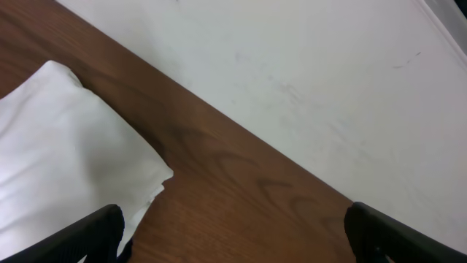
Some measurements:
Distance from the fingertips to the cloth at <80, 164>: 21.8cm.
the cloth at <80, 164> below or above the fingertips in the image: Above.
